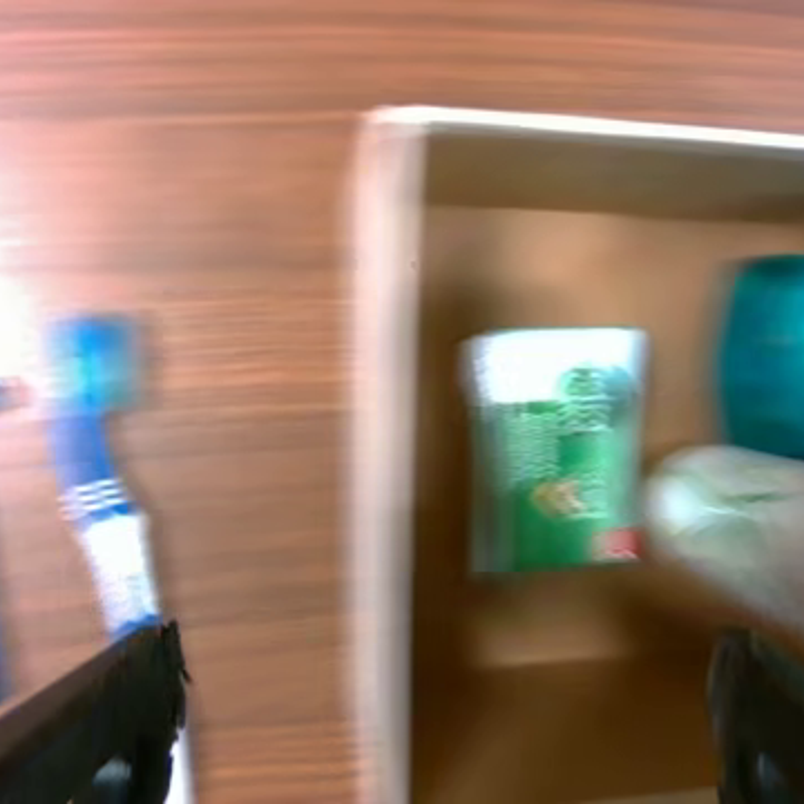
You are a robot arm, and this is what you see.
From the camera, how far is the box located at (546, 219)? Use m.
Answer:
0.279
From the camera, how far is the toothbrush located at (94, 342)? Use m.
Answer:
0.252
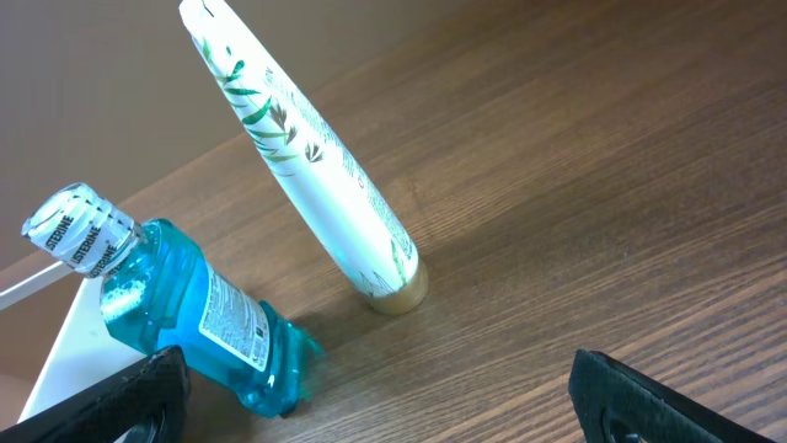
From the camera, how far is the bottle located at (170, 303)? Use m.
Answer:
0.187
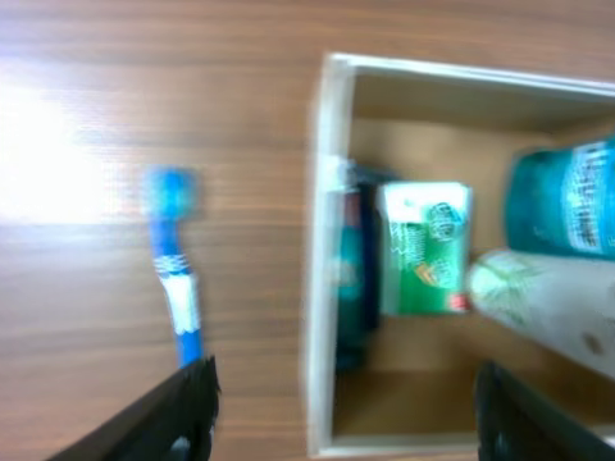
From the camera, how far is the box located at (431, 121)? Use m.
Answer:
0.296
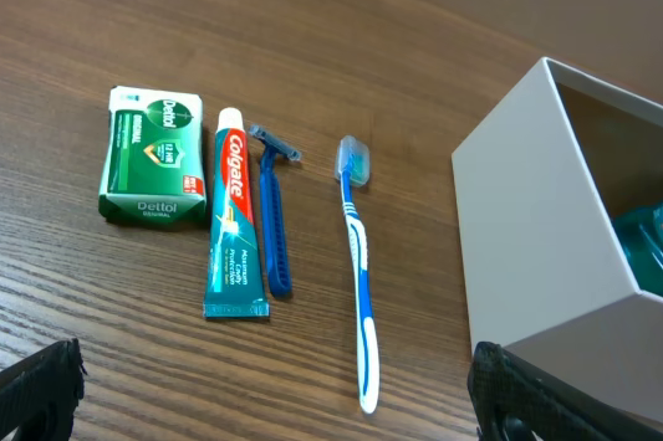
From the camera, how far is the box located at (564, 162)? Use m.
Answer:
0.216
